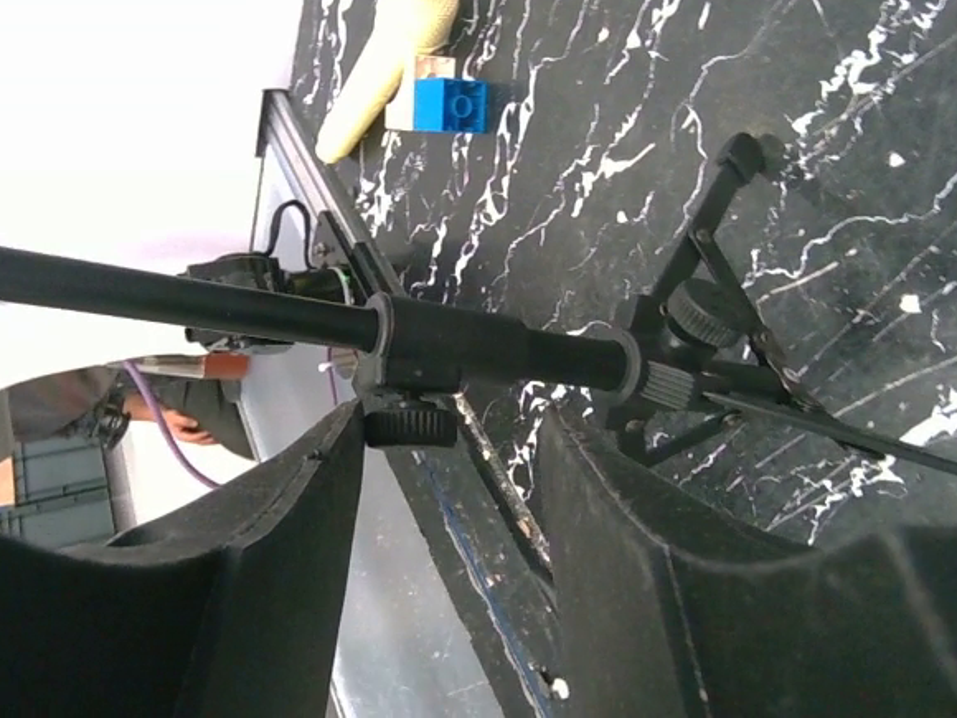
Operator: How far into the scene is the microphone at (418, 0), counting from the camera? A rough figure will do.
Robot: 0.40 meters.
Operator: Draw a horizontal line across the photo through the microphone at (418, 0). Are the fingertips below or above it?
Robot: Below.
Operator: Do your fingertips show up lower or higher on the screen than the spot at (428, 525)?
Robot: Higher.
